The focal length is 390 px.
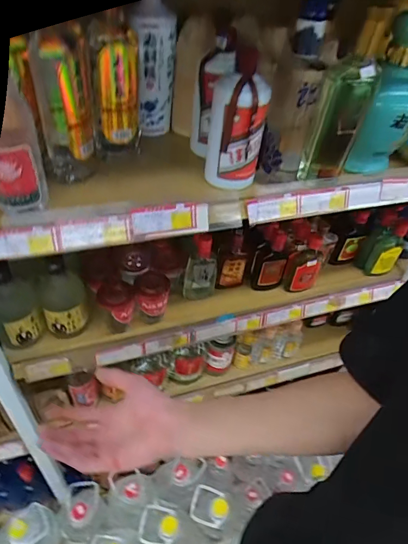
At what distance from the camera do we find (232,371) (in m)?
1.03

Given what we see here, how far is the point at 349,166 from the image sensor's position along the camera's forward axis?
0.65m

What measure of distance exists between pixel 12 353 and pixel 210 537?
3.098ft

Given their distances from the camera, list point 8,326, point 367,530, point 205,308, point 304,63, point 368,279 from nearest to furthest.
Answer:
point 367,530 < point 304,63 < point 8,326 < point 205,308 < point 368,279

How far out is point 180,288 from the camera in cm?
85.1

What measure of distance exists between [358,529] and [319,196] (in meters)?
0.46

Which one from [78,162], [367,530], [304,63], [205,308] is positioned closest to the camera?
[367,530]

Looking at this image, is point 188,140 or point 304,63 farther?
point 188,140

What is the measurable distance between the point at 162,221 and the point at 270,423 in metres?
0.30

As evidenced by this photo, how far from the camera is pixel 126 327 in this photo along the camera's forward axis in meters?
0.75

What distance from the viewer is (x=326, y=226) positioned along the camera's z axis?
83.8 cm

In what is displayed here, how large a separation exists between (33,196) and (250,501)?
1.16 metres

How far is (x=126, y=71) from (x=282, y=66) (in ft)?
0.71

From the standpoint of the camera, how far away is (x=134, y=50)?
1.817 ft

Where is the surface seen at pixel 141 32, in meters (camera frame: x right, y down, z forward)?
(-0.093, -0.354, 0.579)

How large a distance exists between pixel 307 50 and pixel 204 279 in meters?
0.43

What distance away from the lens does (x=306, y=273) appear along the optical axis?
2.754 ft

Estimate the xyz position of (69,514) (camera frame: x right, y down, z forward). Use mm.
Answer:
(-373, 674, 1090)

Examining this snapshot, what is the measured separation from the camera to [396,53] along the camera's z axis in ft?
1.97

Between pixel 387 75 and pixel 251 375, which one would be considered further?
pixel 251 375

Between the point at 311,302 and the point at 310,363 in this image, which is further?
the point at 310,363

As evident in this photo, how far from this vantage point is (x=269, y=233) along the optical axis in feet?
2.52

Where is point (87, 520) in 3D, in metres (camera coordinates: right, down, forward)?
(-0.329, 0.702, 1.106)
